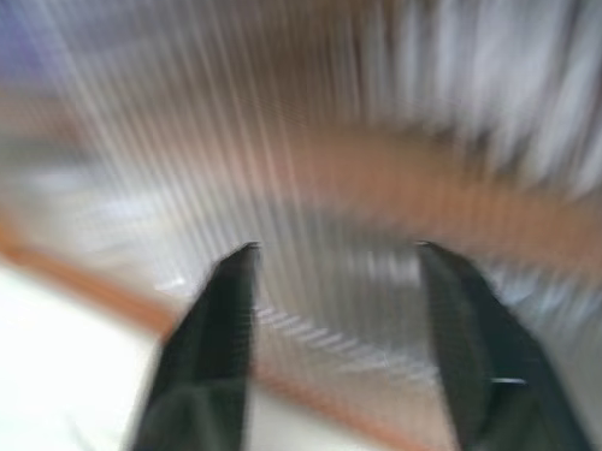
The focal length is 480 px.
| 3D distance between the spot at x=164, y=409 and the spot at x=480, y=352 | 50mm |
| the spot at x=170, y=415 depth | 67mm |
| distance from camera to the spot at x=182, y=322 | 85mm |
| less depth (the spot at x=208, y=282 vs the spot at x=164, y=409) | The spot at x=164, y=409 |
| measured depth of the spot at x=480, y=352 | 76mm |
| depth of the spot at x=154, y=410 | 68mm |
